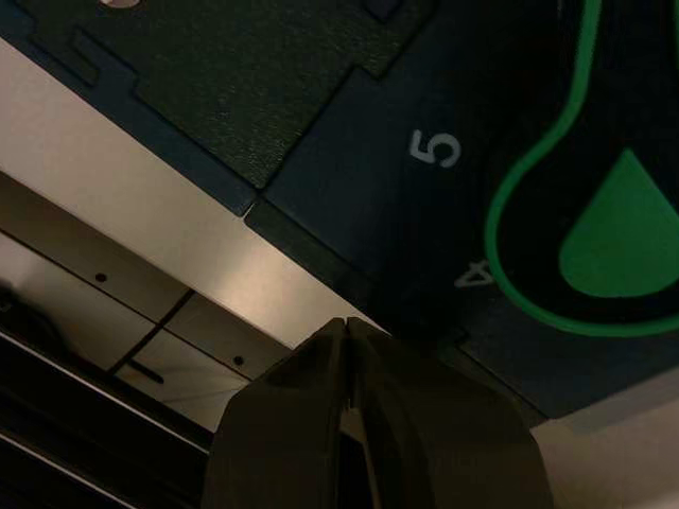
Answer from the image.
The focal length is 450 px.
the spot at (58, 111) or the spot at (55, 276) in front: the spot at (58, 111)
measured depth of the spot at (106, 151): 21.8 cm
closer one (the spot at (122, 336), the spot at (160, 85)): the spot at (160, 85)
